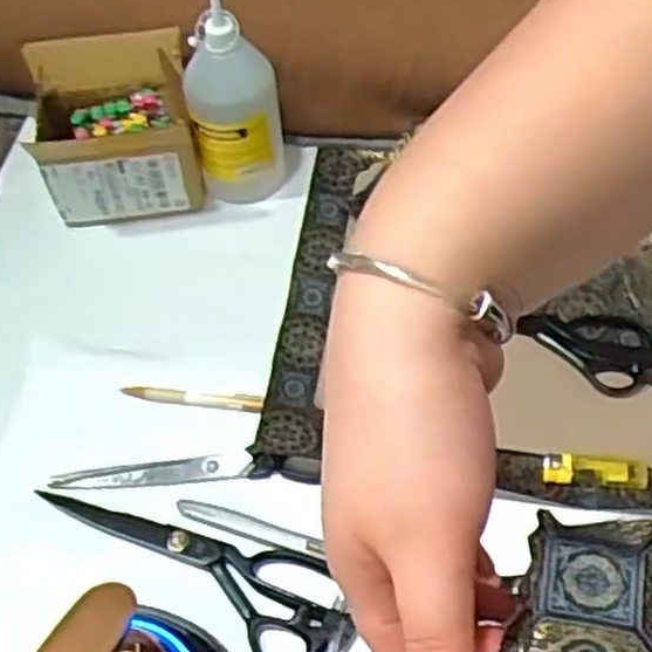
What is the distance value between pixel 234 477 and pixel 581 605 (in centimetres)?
43.4

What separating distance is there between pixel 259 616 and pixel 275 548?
5.1cm

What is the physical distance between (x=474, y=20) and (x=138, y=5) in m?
0.305

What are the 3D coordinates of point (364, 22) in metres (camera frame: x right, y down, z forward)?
(0.034, -0.268, 0.807)

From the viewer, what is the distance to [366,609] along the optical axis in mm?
297

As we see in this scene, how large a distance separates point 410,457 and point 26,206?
0.621 meters

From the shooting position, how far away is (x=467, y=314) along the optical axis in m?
0.274

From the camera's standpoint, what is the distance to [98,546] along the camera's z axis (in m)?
0.664

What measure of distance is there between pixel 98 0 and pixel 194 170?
7.35 inches

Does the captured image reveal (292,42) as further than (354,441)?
Yes

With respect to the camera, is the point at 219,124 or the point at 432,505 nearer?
the point at 432,505

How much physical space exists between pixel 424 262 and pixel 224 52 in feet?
1.633

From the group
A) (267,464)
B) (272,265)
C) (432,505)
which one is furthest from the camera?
(272,265)

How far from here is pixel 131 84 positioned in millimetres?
795

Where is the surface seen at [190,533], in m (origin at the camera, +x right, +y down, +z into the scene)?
(-0.099, 0.151, 0.657)

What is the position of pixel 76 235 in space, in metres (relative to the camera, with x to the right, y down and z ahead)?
(-0.219, -0.079, 0.805)

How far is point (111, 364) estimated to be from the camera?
2.394 feet

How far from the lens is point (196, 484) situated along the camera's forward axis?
685mm

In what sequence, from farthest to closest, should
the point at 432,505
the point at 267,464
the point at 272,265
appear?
the point at 272,265 → the point at 267,464 → the point at 432,505

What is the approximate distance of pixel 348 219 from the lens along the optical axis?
0.819 meters

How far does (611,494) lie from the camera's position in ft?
2.201

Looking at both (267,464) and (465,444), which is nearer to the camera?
(465,444)

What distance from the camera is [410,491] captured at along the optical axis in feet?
0.868
